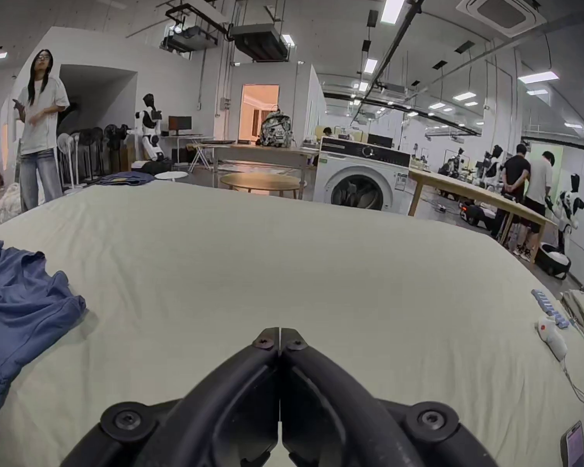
What's the distance from my viewpoint to point column 387, row 108?
644 cm
Please give distance of point column 274, row 127 from point column 295, row 115.
479 cm
For point column 382, row 139 and point column 274, row 127, whose distance to the camera is larger?
point column 382, row 139
What's the camera depth reading for point column 400, row 81?
637 cm
